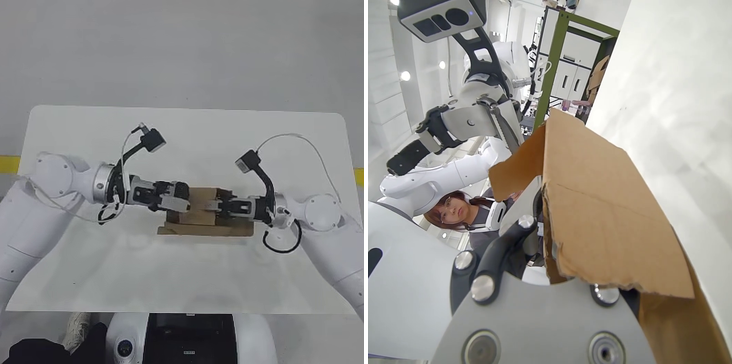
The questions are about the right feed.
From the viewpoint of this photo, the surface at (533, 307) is 5.5 cm away.
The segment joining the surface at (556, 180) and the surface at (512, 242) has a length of 3.5 cm.
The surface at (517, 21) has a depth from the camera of 502.8 cm.
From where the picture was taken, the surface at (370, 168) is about 335.7 cm away.
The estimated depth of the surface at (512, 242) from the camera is 7.6 cm.
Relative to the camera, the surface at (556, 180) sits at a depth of 7.9 cm.
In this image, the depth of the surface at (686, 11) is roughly 20.5 cm.
